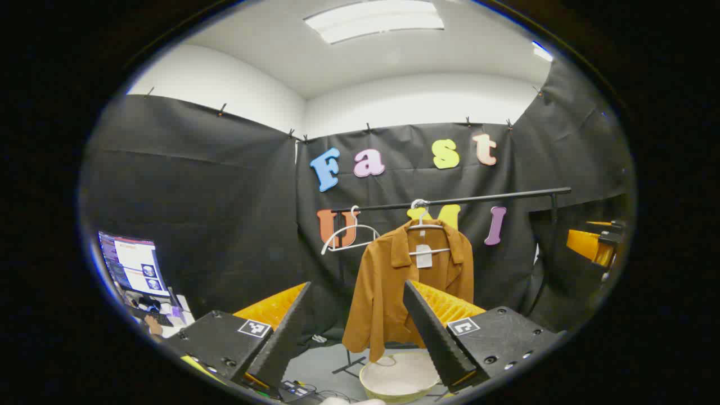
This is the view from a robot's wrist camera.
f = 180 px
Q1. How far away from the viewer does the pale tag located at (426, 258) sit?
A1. 517 mm

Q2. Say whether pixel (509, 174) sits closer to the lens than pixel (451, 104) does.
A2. Yes

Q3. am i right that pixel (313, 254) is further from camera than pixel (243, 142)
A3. Yes

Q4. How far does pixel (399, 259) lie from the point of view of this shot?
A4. 500 mm

